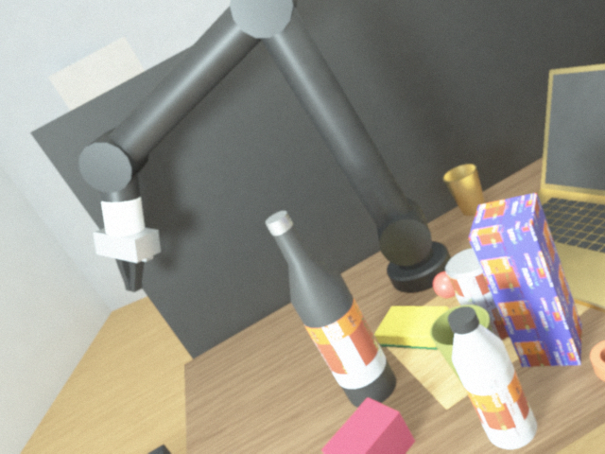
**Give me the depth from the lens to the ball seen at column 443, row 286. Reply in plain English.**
I'd estimate 87 centimeters.

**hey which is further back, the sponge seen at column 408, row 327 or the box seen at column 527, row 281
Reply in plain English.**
Probably the sponge.

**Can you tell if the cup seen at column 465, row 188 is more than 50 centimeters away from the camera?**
Yes

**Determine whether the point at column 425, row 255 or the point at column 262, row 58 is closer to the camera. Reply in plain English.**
The point at column 425, row 255, I think.

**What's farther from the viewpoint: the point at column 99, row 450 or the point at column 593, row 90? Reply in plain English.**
The point at column 99, row 450.

